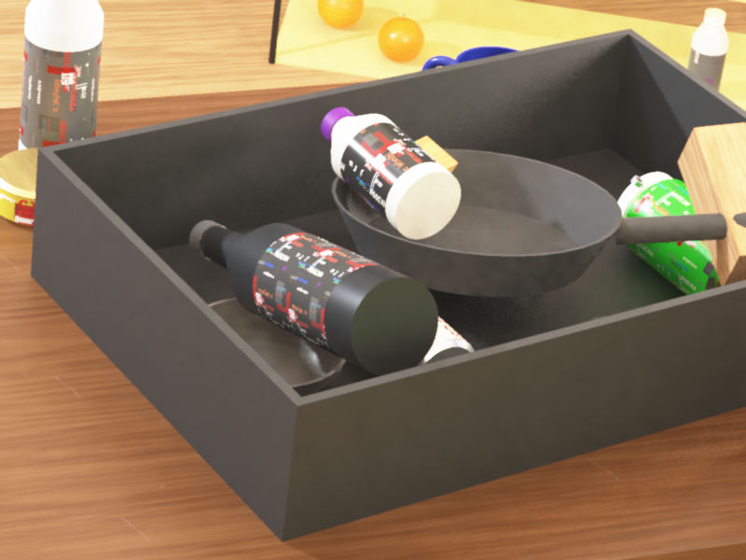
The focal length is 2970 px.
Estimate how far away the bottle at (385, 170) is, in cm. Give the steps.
Physical span ≈ 6.2 cm
Opposite edges: (362, 197), (412, 140)
Apparent span = √((412 − 362)² + (197 − 140)²) = 76 px
Distance = focal length × physical span ÷ apparent span = 2970 × 6.2 ÷ 76 = 242.3 cm
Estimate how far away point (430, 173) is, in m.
2.375
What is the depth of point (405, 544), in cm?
218.1
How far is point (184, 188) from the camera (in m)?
2.475
